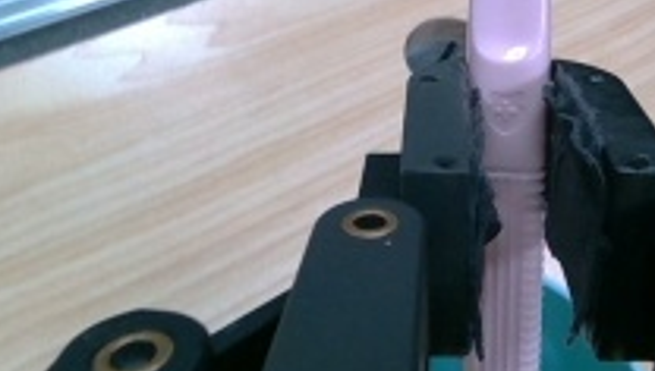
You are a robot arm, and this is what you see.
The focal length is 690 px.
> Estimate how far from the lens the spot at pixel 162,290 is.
about 26 centimeters
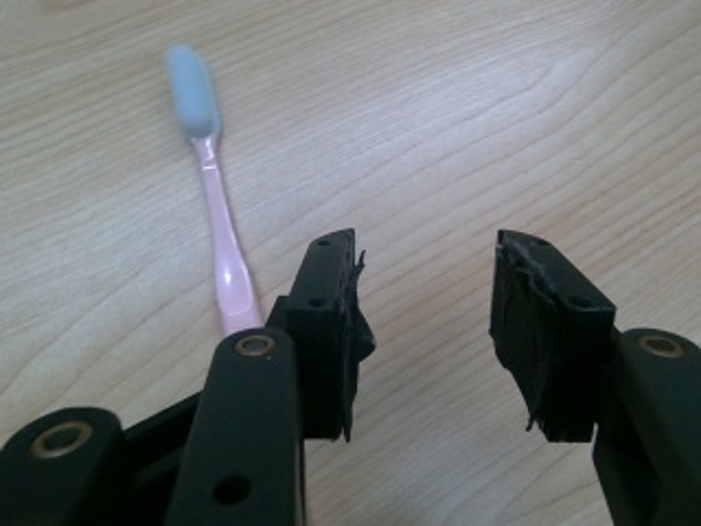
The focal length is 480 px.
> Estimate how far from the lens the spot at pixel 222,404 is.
about 6 centimeters
